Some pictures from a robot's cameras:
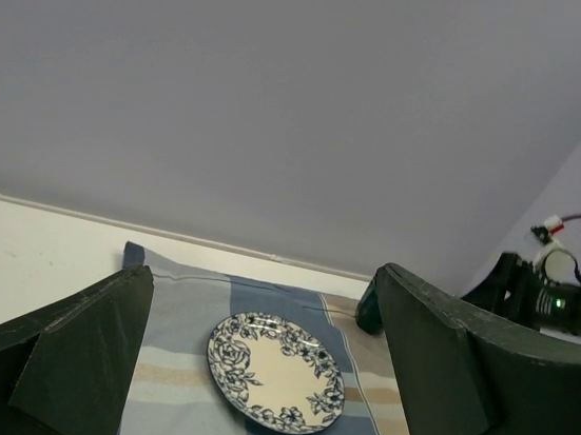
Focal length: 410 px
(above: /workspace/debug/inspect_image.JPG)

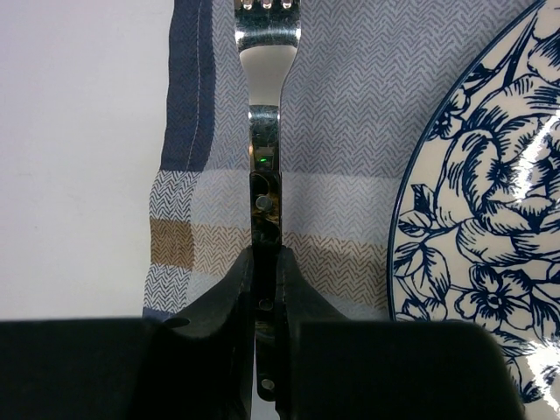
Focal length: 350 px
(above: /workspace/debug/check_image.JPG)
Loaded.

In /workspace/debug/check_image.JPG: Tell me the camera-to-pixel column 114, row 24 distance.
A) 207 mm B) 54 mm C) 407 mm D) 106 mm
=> A
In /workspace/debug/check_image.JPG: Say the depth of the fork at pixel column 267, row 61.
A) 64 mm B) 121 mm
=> B
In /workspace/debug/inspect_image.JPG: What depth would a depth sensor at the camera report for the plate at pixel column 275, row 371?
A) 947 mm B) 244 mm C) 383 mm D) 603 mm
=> D
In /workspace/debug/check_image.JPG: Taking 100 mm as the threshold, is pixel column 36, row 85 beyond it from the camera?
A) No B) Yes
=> B
